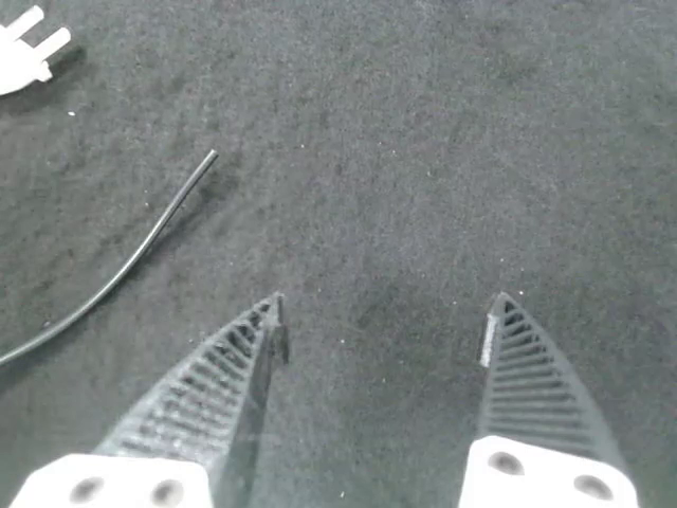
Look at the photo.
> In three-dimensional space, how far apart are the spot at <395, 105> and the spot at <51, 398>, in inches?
Approximately 6.0 in.
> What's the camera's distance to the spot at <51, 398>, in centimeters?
Approximately 16.0 cm.
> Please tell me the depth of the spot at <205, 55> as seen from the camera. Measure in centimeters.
Approximately 18.1 cm.
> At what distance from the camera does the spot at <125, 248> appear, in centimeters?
Approximately 16.8 cm.
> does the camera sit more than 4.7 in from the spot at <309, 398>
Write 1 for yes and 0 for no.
1
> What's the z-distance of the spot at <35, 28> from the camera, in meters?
Approximately 0.188 m.
